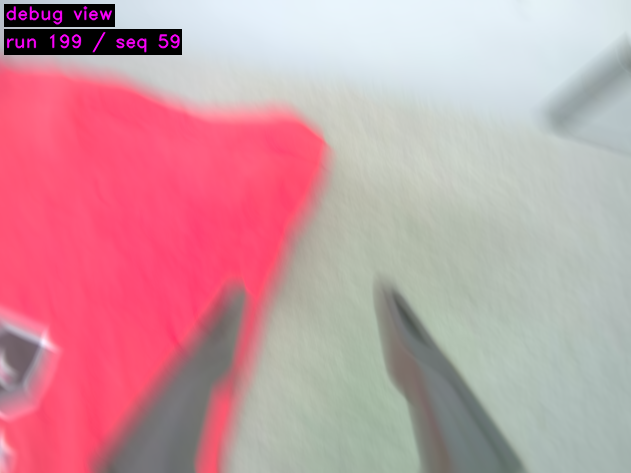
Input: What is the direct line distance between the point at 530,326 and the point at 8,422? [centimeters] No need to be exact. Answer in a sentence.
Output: The 3D distance between the point at 530,326 and the point at 8,422 comes to 27 cm.
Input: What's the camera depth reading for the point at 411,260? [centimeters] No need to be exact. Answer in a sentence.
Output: In this image, the depth of the point at 411,260 is roughly 17 cm.
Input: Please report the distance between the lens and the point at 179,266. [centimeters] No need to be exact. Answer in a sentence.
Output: Seen from the camera, the point at 179,266 lies at a depth of 16 cm.
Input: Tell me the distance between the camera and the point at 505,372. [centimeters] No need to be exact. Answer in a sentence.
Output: The camera sees the point at 505,372 at a depth of 16 cm.
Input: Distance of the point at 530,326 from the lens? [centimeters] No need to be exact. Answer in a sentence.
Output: The distance from the camera to the point at 530,326 is 17 cm.
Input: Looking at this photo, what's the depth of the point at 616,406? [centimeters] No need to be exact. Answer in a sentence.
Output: The range from the camera to the point at 616,406 is 16 cm.
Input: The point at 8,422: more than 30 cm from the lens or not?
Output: no
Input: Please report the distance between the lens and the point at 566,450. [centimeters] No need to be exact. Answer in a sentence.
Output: The point at 566,450 appears at a camera distance of 16 cm.
